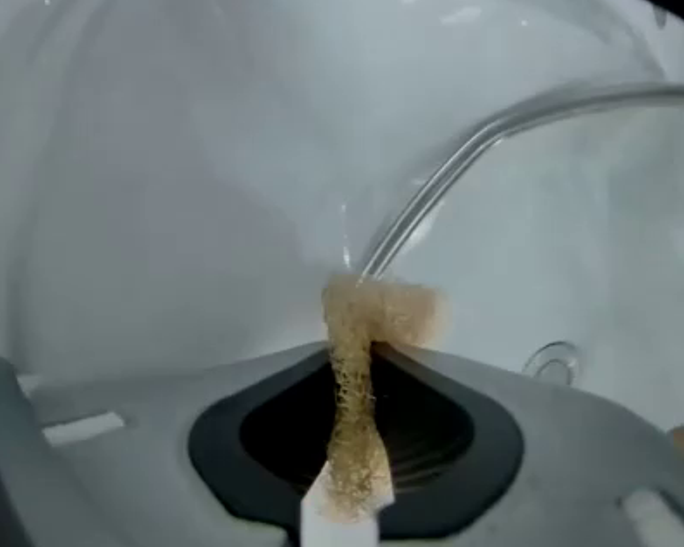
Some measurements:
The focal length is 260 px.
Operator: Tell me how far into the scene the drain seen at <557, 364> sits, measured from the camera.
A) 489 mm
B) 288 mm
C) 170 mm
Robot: C
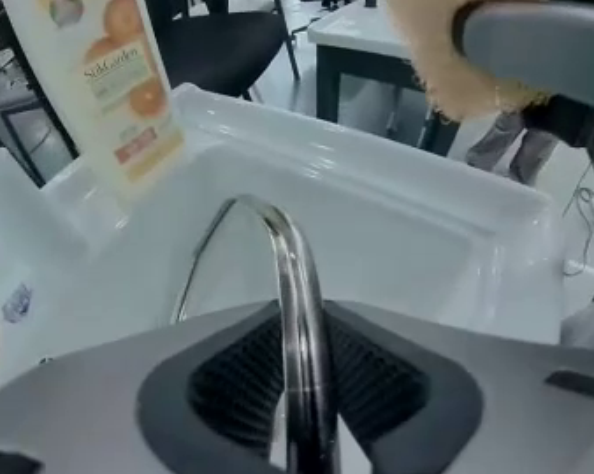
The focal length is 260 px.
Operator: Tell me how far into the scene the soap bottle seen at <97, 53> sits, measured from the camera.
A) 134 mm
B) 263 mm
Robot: A
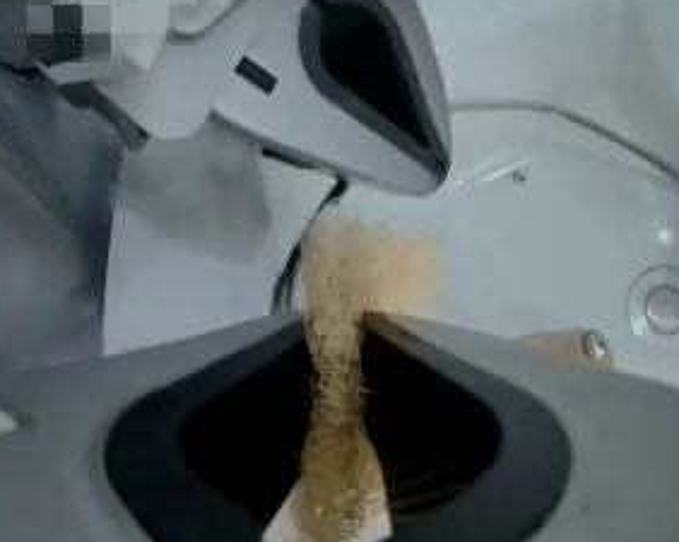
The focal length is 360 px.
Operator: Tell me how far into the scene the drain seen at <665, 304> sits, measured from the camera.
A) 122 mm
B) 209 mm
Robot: B
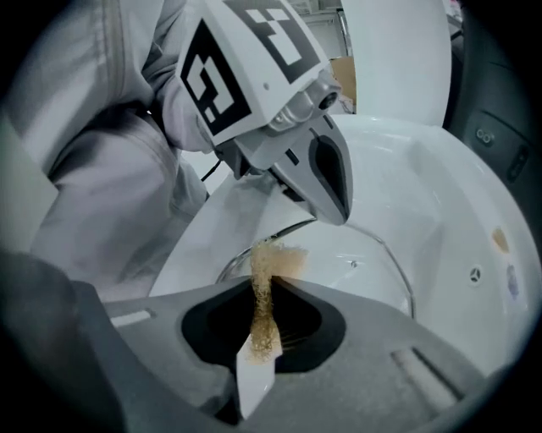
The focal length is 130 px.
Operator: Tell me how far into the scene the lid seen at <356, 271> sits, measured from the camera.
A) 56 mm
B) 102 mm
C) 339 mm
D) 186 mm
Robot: D
